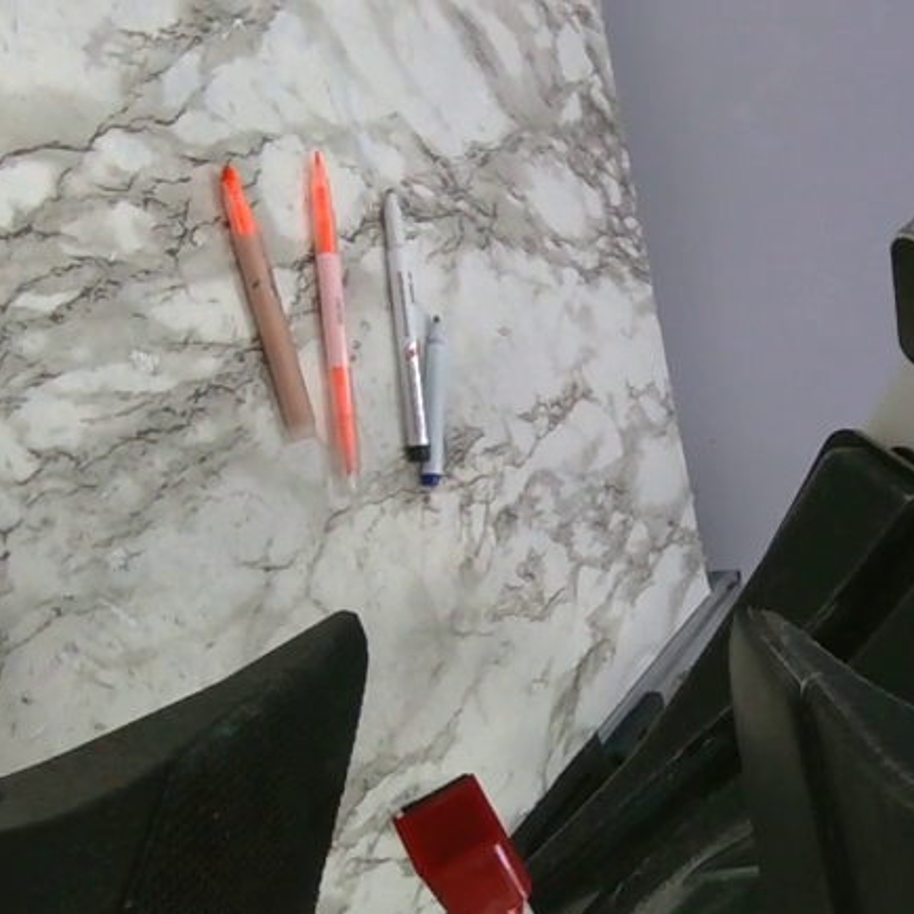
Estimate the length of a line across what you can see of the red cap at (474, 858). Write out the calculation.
Actual size: about 1.5 cm
Endpoints: (427, 885), (510, 839)
Apparent size = sqrt((510 - 427)^2 + (885 - 839)^2) = 95 px
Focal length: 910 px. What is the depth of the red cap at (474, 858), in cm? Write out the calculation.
Distance = focal length * actual size / apparent size = 910 * 1.5 / 95 = 14.4 cm
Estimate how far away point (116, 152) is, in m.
0.30
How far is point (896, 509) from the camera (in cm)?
18.4
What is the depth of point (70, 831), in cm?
6.5
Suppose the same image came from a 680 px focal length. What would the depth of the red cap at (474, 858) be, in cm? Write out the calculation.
Distance = focal length * actual size / apparent size = 680 * 1.5 / 95 = 10.7 cm
